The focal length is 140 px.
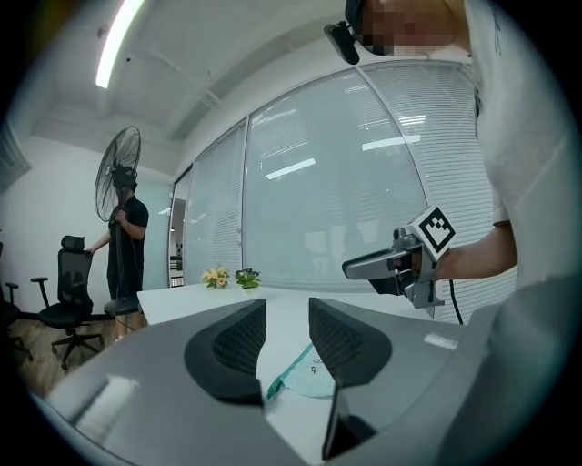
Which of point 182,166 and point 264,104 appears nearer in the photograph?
point 264,104

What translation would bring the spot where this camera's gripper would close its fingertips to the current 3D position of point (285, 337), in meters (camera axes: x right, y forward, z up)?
(-0.024, 0.186, -0.216)

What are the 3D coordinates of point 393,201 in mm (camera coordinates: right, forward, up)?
(466, 537, 134)

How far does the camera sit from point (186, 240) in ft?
4.65

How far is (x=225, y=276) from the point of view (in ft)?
2.41

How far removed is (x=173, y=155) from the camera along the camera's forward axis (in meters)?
2.05

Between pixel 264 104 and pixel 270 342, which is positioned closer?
pixel 270 342

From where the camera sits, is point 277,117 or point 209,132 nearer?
point 277,117

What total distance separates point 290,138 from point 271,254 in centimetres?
79.3

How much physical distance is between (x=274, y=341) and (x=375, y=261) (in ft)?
0.96

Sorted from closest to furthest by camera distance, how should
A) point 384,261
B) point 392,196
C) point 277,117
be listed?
point 384,261 < point 392,196 < point 277,117

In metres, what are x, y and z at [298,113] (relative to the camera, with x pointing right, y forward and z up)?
(0.055, 0.844, 0.886)

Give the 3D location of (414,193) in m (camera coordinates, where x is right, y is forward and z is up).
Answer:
(0.559, 0.490, 0.171)

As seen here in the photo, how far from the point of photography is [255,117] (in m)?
1.08

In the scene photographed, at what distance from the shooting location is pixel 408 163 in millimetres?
503

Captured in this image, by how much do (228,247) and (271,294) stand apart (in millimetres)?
552

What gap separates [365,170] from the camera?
60.8 centimetres

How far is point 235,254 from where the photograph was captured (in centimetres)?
95.0

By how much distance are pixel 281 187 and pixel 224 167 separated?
0.78 m

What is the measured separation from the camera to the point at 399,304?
0.36 meters

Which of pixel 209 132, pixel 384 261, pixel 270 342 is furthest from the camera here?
pixel 209 132

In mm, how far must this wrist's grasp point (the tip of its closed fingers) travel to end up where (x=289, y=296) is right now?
574

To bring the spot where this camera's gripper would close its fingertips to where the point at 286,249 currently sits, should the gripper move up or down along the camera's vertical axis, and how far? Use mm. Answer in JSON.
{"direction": "down", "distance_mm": 54}

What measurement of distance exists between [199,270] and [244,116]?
167.1 cm

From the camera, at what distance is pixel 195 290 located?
26.62 inches

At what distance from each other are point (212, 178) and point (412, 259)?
5.360 feet

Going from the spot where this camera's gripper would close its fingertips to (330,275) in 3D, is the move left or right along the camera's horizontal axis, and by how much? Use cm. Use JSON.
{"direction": "right", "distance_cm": 18.4}
